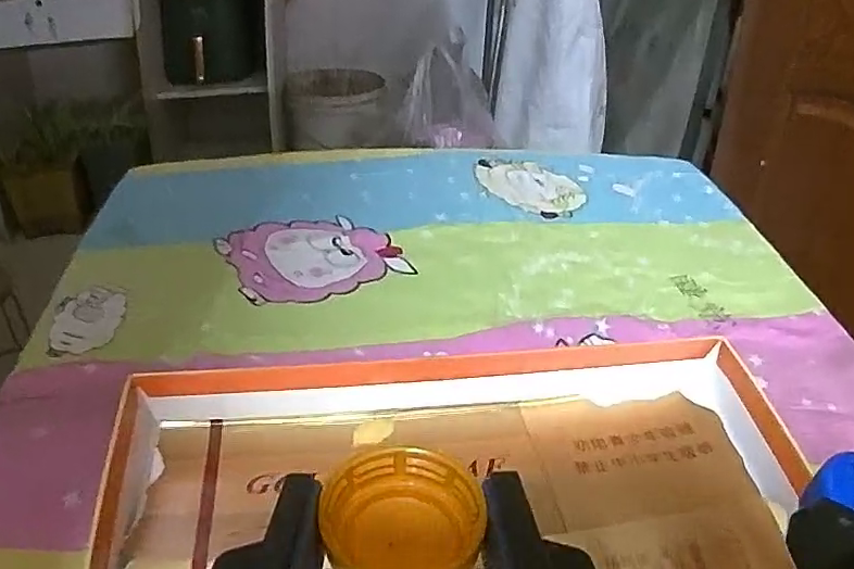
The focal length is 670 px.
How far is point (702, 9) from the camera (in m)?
1.18
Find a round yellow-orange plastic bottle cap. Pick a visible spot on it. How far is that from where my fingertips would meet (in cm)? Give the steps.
Where the fingertips would meet: at (404, 494), depth ≈ 13.1 cm
Round yellow-orange plastic bottle cap: at (398, 514), depth ≈ 10.8 cm
Ahead = object depth - fingertip depth = 10.8 - 13.1 = -2.3 cm
Right of the fingertips ≈ -0.1 cm
Down from the fingertips ≈ -0.2 cm
Straight-line distance = sqrt(ahead^2 + right^2 + down^2) = sqrt((-2.3)^2 + (-0.1)^2 + (-0.2)^2) = 2.3 cm
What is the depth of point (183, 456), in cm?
29.1
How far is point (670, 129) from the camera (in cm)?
133.2
